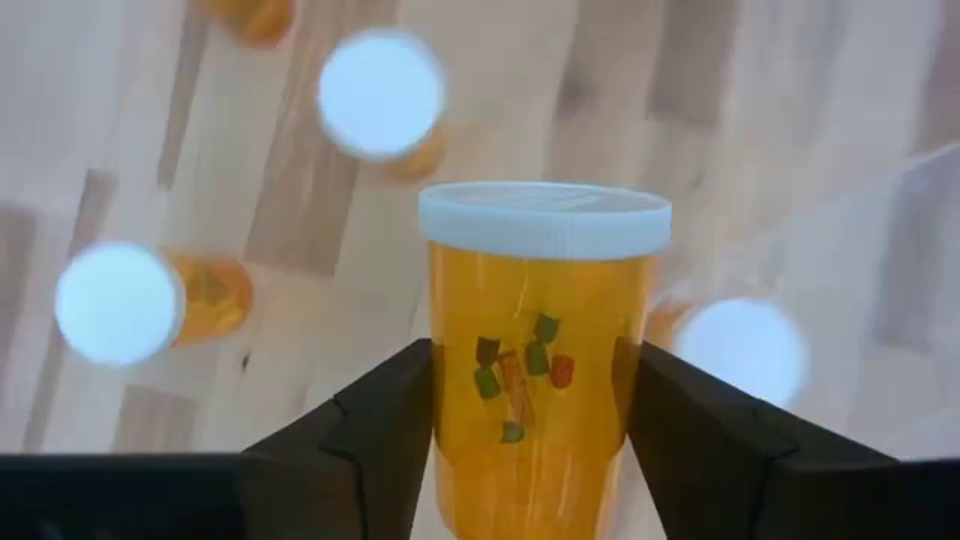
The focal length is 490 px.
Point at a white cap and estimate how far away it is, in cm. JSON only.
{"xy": [122, 300], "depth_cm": 17.6}
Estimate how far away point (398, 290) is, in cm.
24.2
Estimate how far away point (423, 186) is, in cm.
24.2
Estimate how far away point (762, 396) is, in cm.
16.9
